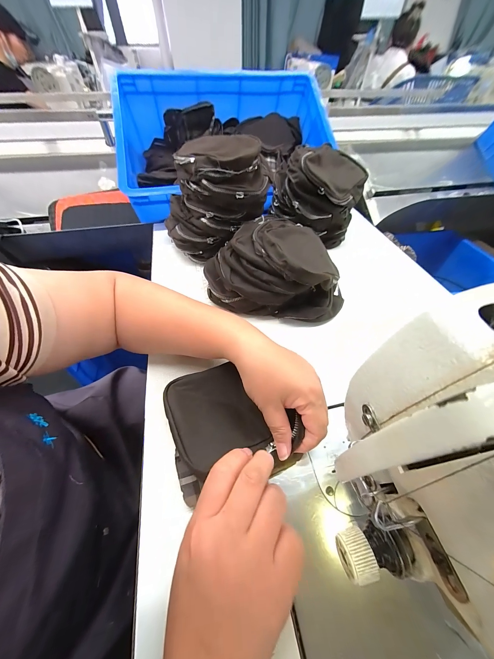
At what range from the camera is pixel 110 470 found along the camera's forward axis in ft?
1.171

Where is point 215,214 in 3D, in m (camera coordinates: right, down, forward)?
(-0.055, -0.199, 0.394)

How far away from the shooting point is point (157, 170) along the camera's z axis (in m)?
0.582

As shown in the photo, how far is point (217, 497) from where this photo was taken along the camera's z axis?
0.167 metres

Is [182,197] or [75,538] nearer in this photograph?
[75,538]

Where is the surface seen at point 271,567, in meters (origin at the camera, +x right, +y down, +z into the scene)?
(0.015, 0.151, 0.143)

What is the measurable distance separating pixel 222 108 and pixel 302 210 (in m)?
0.479

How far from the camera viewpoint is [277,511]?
0.162m

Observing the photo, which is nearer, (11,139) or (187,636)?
(187,636)

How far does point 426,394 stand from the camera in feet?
0.295

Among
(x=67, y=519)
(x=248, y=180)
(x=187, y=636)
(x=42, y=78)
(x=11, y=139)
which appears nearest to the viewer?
(x=187, y=636)

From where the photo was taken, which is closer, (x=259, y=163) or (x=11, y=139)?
(x=259, y=163)

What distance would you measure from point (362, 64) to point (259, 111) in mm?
1556

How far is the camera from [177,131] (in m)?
0.648

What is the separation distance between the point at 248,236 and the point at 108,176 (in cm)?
64.5

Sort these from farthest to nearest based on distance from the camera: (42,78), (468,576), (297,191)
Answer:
(42,78), (297,191), (468,576)

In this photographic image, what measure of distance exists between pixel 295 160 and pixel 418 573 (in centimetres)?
55.1

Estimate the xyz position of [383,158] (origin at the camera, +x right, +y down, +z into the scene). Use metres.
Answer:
(0.541, -0.674, 0.895)

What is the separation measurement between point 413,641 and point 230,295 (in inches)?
14.61

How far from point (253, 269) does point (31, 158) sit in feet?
3.043

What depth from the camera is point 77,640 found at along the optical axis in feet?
0.799

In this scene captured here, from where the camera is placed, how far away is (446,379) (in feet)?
0.273

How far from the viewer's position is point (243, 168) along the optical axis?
0.354 meters
